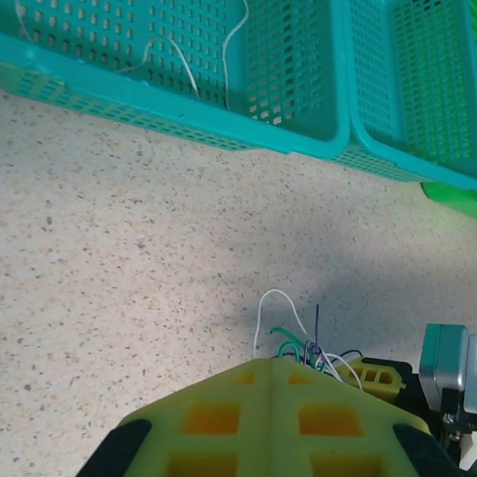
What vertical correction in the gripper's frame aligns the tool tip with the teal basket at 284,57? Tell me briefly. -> It's 6.1 cm up.
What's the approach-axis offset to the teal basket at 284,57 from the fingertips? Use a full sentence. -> Ignoring sideways offset, the teal basket at 284,57 is ahead of the fingertips along the gripper's pointing direction by 30.7 cm.
